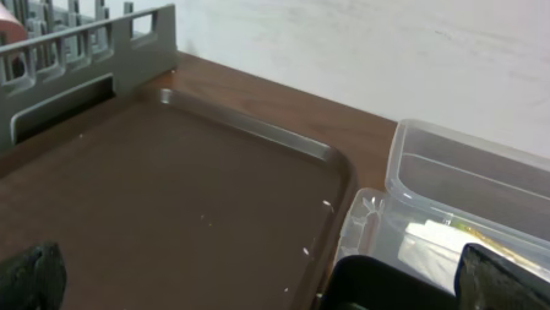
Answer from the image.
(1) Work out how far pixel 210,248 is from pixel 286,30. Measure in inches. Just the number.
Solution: 15.4
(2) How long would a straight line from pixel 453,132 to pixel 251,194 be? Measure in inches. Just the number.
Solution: 13.3
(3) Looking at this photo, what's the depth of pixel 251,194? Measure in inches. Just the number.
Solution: 15.5
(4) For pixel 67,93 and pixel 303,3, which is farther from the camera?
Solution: pixel 303,3
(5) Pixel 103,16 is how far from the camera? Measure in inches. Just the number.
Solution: 23.2
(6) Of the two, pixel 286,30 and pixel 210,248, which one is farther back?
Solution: pixel 286,30
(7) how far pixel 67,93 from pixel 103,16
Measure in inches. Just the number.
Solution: 8.8
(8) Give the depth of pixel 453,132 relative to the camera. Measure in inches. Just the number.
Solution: 22.6
